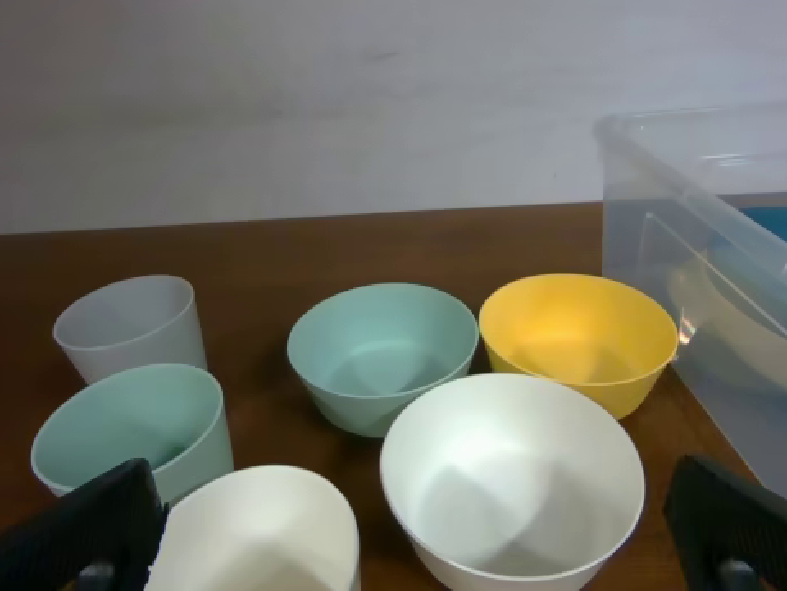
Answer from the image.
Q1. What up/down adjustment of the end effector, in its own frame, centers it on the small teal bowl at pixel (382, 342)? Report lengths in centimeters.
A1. Down by 13 cm.

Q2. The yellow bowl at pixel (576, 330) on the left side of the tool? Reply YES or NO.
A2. NO.

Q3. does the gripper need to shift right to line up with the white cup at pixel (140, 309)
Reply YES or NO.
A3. NO.

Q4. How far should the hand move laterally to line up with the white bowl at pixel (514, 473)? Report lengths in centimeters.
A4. Right by 5 cm.

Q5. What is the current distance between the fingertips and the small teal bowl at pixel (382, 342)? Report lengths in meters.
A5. Around 0.30 m.

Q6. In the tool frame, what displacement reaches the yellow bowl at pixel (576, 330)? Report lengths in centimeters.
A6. Right by 11 cm; down by 12 cm; forward by 27 cm.

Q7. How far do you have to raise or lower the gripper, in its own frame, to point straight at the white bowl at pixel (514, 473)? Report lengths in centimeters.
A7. Down by 14 cm.

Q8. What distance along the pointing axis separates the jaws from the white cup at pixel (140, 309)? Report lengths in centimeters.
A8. Around 23 cm.

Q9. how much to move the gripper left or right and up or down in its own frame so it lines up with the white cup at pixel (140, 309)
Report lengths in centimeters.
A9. Left by 18 cm; down by 8 cm.

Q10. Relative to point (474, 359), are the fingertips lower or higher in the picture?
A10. Lower.

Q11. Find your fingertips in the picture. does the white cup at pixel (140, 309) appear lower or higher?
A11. Higher.

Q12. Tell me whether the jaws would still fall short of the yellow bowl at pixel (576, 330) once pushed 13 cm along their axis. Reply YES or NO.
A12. YES.

